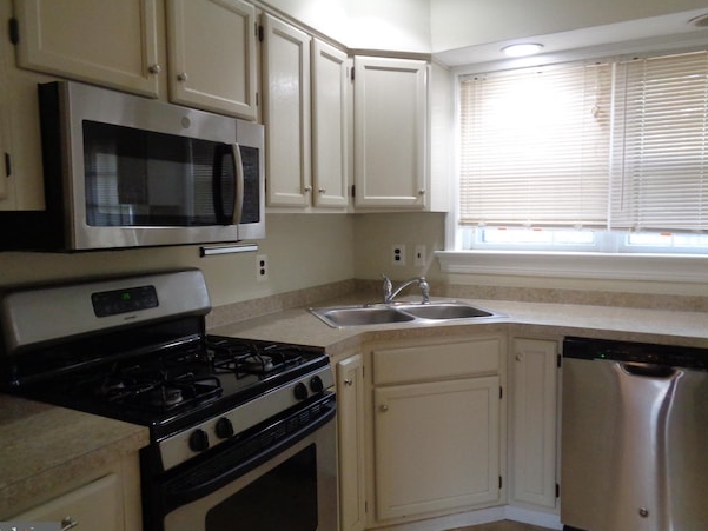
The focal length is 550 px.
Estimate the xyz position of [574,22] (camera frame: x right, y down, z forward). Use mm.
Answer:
(952, -1049, 2383)

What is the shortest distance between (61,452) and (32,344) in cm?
50

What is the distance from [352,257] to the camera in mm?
3155

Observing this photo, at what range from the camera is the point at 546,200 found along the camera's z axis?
9.11ft

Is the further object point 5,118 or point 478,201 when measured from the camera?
point 478,201

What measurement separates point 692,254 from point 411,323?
1339 millimetres

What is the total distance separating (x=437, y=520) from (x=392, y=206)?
1.42 meters

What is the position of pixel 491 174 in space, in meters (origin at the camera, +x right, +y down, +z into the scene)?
(0.73, -0.48, 2.90)

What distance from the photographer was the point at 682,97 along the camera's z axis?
2476mm

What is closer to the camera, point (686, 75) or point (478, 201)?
point (686, 75)

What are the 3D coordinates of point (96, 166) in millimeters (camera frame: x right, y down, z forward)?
(-638, -244, 1343)

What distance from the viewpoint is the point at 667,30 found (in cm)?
241

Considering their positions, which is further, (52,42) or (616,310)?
(616,310)

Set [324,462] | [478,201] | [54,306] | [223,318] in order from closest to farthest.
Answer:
[54,306] → [324,462] → [223,318] → [478,201]

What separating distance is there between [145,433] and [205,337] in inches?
33.9

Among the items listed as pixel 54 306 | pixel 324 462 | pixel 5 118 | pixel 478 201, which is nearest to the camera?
pixel 5 118

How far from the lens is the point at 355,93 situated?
2548mm

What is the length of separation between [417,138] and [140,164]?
1.52 metres

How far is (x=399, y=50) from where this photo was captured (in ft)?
8.55

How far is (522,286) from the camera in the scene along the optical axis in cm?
277

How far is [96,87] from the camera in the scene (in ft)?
4.44

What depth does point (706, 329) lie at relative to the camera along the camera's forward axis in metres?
2.07

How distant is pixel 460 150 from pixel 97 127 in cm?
204
